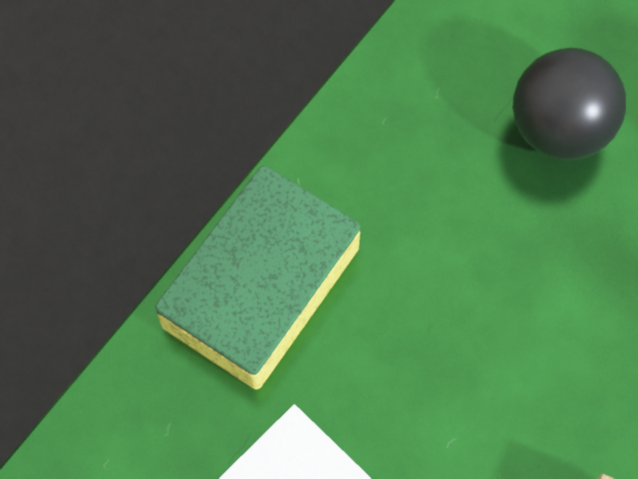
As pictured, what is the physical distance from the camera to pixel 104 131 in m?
1.58

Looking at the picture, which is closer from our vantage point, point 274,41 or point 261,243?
point 261,243

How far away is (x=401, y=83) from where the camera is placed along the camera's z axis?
80.3 cm

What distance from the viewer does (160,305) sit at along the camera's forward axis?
710mm

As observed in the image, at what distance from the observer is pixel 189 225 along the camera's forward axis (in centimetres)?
153.4

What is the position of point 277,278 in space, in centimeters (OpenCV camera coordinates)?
(-2.3, 2.2, 71.6)

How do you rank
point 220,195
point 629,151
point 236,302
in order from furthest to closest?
point 220,195 → point 629,151 → point 236,302

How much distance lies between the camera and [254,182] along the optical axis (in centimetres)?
73.8

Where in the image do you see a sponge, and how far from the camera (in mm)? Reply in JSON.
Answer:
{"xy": [258, 276], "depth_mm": 716}

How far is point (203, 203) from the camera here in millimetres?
1545

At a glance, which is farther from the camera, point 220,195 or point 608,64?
point 220,195

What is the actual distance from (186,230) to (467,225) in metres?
0.80

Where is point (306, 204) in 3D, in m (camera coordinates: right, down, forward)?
(-0.007, -0.020, 0.733)

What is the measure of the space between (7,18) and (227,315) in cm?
105.0

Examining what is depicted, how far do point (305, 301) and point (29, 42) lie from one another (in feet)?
3.37

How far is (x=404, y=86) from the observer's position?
80.2 cm

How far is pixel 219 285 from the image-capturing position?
0.71 meters

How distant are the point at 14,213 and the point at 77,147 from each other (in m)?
0.11
